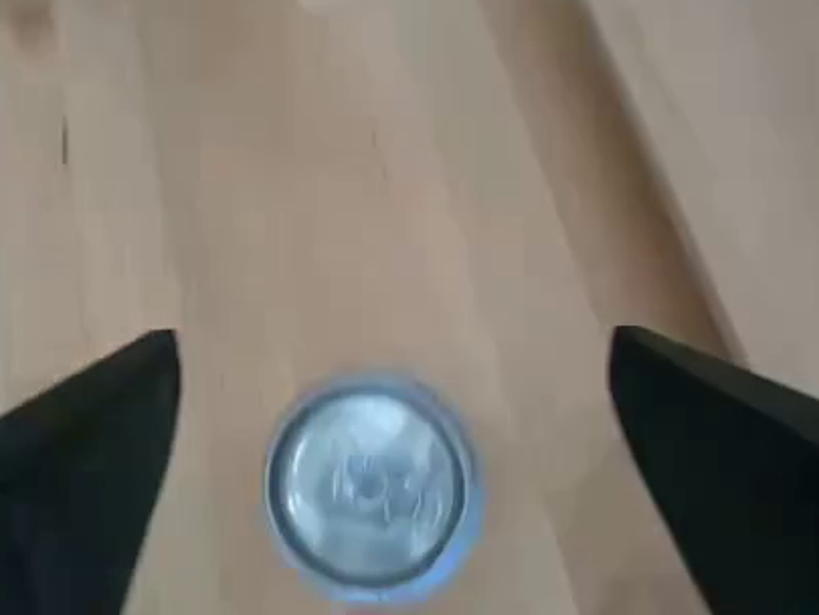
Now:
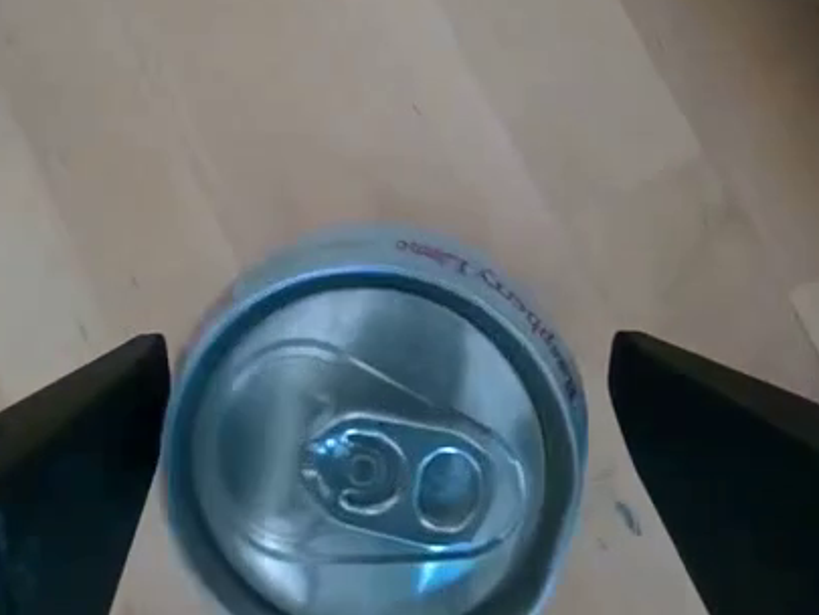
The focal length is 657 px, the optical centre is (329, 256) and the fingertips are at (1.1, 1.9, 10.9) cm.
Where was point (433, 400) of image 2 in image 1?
[405, 460]
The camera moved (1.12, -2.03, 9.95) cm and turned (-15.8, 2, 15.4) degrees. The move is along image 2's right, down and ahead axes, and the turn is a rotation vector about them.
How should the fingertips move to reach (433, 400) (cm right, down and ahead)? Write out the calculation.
Match in image 1: (405, 460)
Lens distortion: small
Corrected for the turn = (405, 460) rotated by (15.8, -2, -15.4) degrees = (405, 251)
Disparity in y = 251 - 400 = -149 px
Pixels from centre = 251 - 256 = -5 px
Depth = (focal length × move down - pixels from centre × move ahead) / disparity = (657 × (-2.03) - (-5) × 9.95) / (-149) = (-1333.71 - (-49.75)) / (-149) = -1283.96 / (-149) = 8.6 cm
Right of the camera = (x - centre x) × depth / focal length = (433 - 329) × 8.6 / 657 = 1.4 cm
Down from the camera = (y - centre y) × depth / focal length = (400 - 256) × 8.6 / 657 = 1.9 cm
From the fingertips = (right, down, depth) - fingertips = (1.4, 1.9, 8.6) - (1.1, 1.9, 10.9) = (0.3, 0.0, -2.3) cm
Between the fingers? yes
